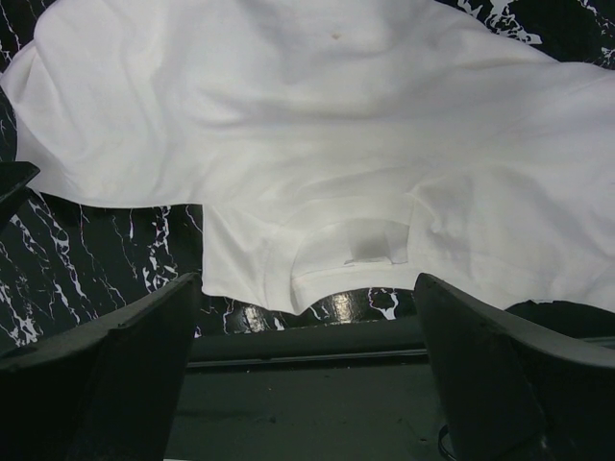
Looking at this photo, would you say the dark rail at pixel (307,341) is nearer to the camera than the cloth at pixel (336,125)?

nope

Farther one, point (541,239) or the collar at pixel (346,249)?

collar at pixel (346,249)

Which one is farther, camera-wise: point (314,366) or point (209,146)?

point (314,366)

